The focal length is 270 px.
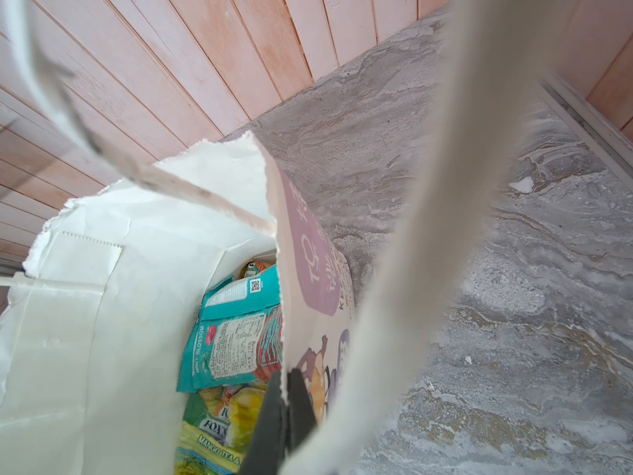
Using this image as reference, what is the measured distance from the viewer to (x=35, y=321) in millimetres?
154

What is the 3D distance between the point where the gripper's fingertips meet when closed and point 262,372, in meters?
0.120

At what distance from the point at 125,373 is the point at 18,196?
61.1cm

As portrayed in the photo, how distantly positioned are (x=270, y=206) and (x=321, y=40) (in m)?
0.440

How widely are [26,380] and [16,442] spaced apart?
0.031 meters

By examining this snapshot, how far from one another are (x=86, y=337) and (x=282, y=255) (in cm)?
19.1

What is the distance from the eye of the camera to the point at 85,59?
0.359 m

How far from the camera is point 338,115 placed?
0.453 m

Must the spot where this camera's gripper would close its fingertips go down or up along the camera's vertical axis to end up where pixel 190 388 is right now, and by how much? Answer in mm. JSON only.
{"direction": "down", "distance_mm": 74}

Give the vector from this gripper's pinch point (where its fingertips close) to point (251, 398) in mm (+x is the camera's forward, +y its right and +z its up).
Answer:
(114, -43, -70)

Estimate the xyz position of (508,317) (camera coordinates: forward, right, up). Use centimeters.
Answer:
(29.7, 19.4, -7.6)

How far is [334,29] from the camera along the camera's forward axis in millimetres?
425

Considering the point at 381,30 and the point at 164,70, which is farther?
the point at 381,30

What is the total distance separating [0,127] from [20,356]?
0.495 m

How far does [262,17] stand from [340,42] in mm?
134

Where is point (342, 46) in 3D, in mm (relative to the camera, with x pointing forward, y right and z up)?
(450, 40, 300)

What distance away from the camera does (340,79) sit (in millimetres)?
475

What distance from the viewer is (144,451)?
0.193 metres

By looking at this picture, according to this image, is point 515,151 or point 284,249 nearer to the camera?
point 284,249

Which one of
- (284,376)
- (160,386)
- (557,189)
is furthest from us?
(557,189)

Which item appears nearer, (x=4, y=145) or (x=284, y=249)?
(x=284, y=249)

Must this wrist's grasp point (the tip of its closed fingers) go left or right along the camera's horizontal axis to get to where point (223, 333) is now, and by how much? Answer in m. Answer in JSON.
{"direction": "left", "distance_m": 0.073}

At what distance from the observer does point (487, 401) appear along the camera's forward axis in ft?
0.922

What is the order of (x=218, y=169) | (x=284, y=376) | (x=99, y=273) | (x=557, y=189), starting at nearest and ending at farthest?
(x=284, y=376)
(x=218, y=169)
(x=99, y=273)
(x=557, y=189)

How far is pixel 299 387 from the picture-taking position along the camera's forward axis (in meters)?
0.077

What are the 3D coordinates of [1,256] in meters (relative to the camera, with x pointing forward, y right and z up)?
(0.631, -0.860, -0.050)

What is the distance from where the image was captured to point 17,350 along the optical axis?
146 millimetres
